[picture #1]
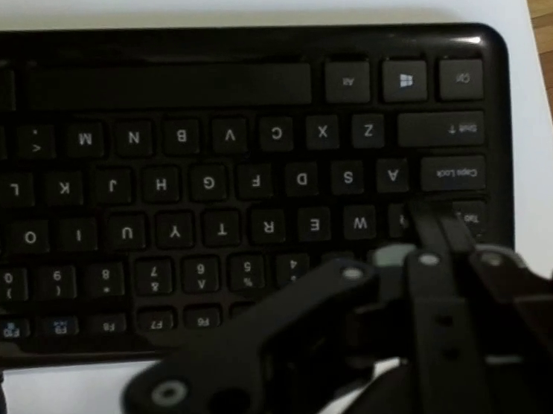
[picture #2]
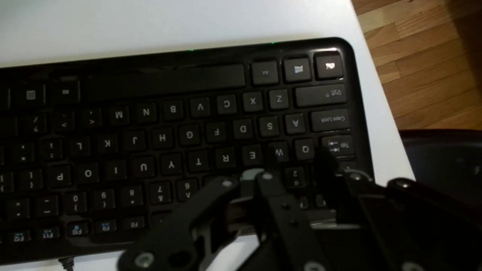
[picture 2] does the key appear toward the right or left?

Left

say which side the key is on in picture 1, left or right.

Right

